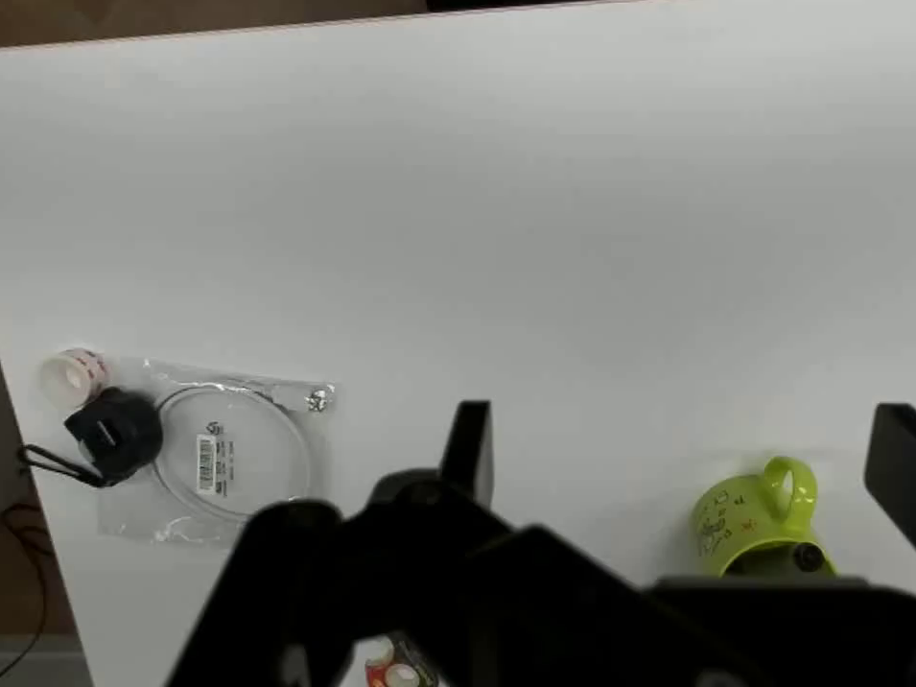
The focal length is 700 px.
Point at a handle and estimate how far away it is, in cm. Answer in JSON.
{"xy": [782, 467], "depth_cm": 50.2}
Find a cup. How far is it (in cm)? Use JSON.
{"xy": [756, 539], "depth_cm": 46.3}
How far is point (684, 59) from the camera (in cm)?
46.7
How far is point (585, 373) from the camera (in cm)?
53.2
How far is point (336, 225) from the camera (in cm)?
50.8
